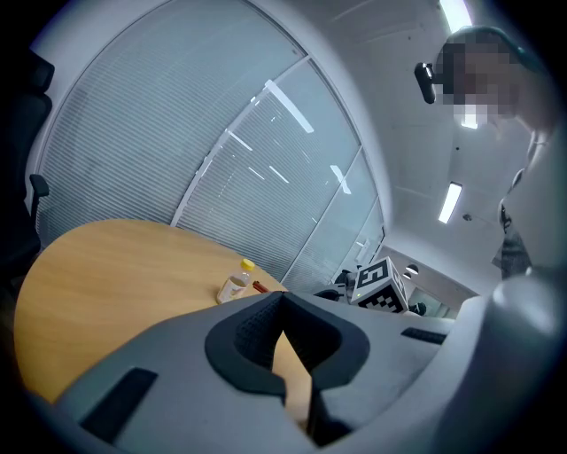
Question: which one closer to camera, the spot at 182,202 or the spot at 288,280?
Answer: The spot at 182,202.

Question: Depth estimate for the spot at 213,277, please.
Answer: 48.6 centimetres.

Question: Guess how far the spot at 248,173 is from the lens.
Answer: 80.3 centimetres.

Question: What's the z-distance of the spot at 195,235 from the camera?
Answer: 73.1 centimetres.

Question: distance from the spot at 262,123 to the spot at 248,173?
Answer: 33.7 centimetres.

